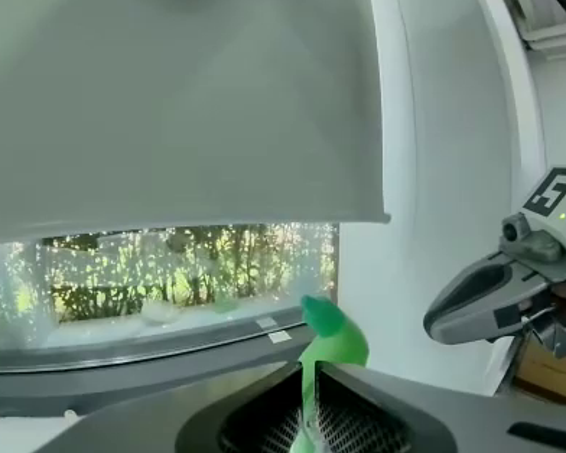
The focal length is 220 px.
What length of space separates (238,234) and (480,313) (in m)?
0.51

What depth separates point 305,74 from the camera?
0.988 ft

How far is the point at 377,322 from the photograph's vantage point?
458mm

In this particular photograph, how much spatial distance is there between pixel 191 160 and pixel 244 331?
40.9cm

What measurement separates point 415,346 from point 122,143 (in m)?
0.60

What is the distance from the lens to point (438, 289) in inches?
13.57

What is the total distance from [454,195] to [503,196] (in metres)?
0.08

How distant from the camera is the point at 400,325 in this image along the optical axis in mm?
408

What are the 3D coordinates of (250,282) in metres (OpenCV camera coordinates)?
(-0.088, 0.146, 0.567)

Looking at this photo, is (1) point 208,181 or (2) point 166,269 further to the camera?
(2) point 166,269

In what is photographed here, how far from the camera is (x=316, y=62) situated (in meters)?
0.31

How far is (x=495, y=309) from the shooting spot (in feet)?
0.26

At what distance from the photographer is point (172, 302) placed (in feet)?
1.57

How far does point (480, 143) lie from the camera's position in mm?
268

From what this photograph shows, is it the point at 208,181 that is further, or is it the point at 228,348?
the point at 228,348

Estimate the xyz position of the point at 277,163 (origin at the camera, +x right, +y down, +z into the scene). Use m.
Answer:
(-0.008, -0.085, 0.297)

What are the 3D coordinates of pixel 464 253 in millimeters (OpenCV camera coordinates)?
(317, 38, 305)

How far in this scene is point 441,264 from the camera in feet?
1.12

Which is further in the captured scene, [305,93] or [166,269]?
[166,269]

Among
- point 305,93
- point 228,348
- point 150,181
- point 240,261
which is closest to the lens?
point 150,181

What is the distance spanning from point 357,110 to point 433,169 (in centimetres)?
17.2

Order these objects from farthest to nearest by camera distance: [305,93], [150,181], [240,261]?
[240,261], [305,93], [150,181]

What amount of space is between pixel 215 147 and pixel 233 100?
0.219ft
